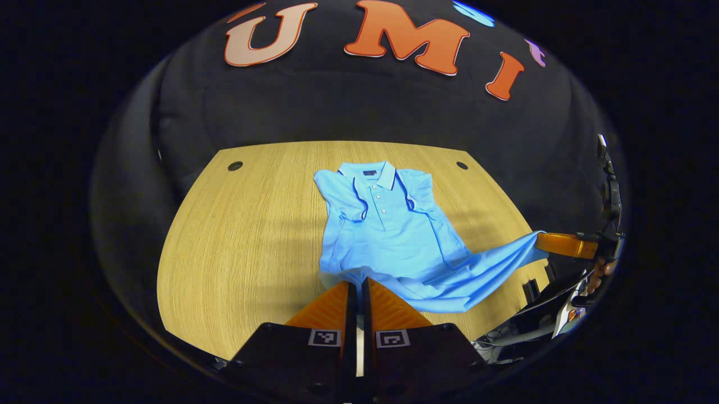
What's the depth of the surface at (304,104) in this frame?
Around 49.1 cm.

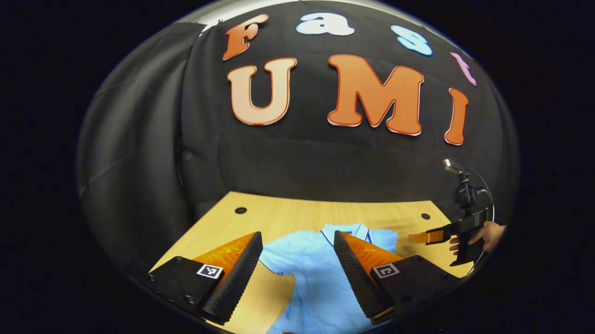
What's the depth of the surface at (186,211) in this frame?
Around 63.9 cm.

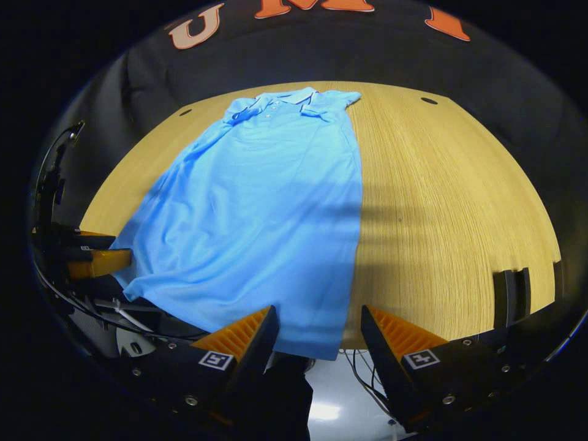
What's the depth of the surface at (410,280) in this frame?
Around 13.5 cm.

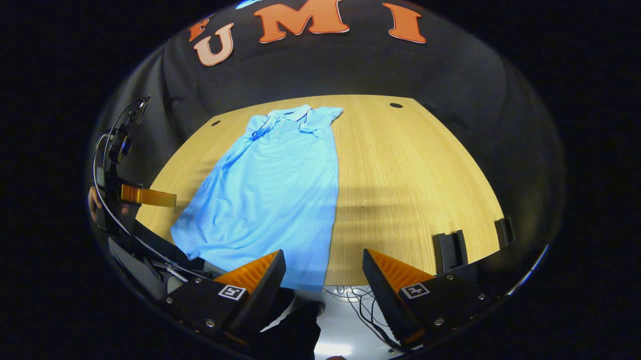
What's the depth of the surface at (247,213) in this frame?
Around 24.7 cm.

